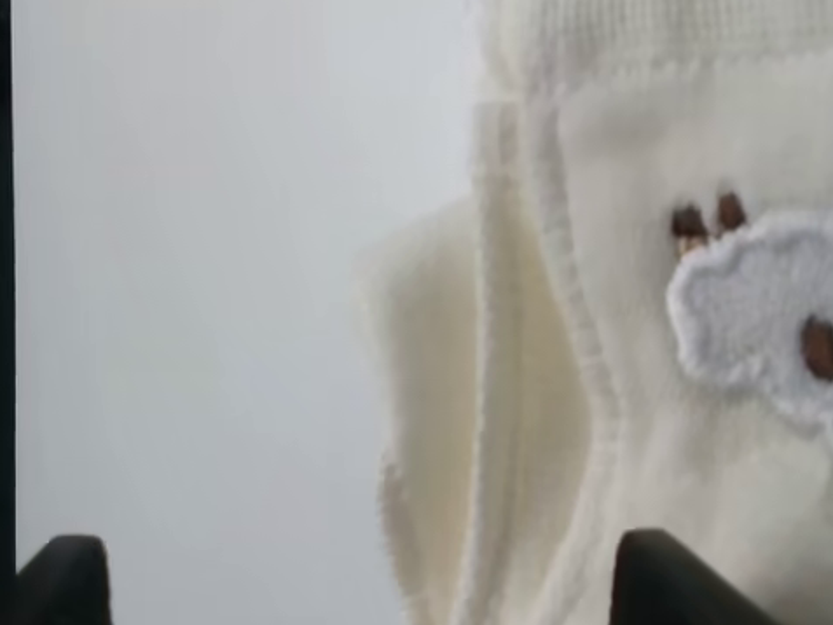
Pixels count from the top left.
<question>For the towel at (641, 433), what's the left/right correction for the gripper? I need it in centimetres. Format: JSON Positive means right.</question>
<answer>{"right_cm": 3.9}</answer>
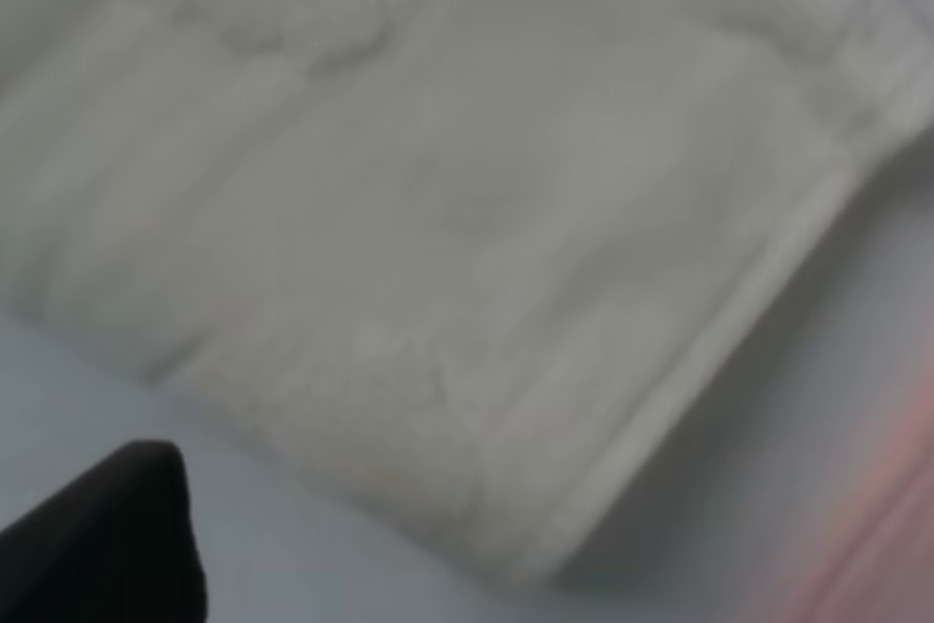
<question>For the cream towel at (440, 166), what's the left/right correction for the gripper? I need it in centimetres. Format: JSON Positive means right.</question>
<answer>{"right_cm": -2.4}</answer>
